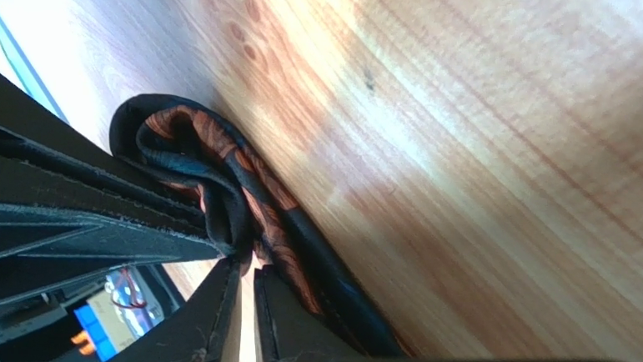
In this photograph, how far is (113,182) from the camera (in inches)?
5.42

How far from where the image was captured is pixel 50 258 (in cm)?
15.5

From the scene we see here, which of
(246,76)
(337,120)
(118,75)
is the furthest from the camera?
(118,75)

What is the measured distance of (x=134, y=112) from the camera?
0.156 metres

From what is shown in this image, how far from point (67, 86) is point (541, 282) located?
344 millimetres

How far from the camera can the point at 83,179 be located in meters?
0.135

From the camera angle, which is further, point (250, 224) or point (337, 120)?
point (250, 224)

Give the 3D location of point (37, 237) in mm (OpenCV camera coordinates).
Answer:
(-76, 15, 135)

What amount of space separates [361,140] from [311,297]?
0.048 meters

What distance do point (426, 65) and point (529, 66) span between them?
1.6cm

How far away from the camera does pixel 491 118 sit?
74mm

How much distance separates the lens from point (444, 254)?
0.096 metres

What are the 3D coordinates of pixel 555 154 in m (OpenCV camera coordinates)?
(0.028, -0.003, 0.069)

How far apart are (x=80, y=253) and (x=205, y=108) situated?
57 millimetres

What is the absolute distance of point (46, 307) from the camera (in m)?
0.389

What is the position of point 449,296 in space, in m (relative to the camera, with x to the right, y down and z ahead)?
(0.023, 0.021, 0.101)

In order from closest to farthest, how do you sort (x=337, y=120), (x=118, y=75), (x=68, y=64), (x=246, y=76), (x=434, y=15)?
(x=434, y=15), (x=337, y=120), (x=246, y=76), (x=118, y=75), (x=68, y=64)

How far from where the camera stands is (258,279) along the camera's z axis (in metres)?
0.121

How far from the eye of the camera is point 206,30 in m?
0.132

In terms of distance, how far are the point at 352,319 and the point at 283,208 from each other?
32 mm

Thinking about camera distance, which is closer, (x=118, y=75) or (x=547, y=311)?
(x=547, y=311)

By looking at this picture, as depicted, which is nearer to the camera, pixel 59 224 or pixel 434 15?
pixel 434 15

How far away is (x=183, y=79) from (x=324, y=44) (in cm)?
7.7
